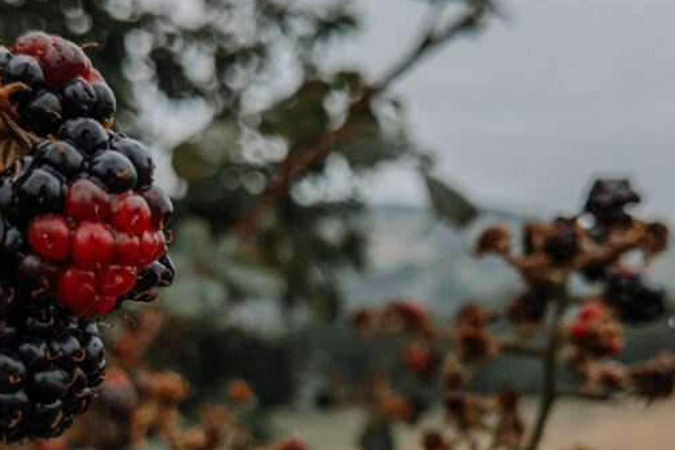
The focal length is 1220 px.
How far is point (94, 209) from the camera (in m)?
0.17
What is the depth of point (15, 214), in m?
0.18
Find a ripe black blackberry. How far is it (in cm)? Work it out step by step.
Location: (82, 220)
Endpoints: (53, 139), (113, 307)
Size in the image = sqrt((113 - 53)^2 + (307 - 139)^2) = 178 px
Real size ≈ 2.6 cm
Distance from the camera = focal length * real size / size in the image = 1220 * 2.6 / 178 = 17.8 cm
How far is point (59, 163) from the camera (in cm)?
17.8
